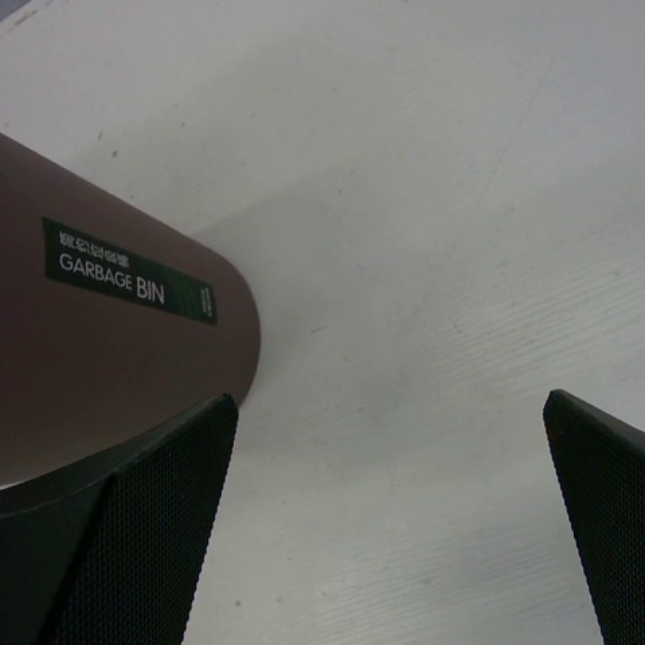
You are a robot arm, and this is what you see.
What's the lateral misalignment of the label at pixel column 81, row 261 relative to the jaws (cm)? Round it.
left: 13
gripper pushed 5 cm where it points... still short of the label at pixel column 81, row 261?
Yes
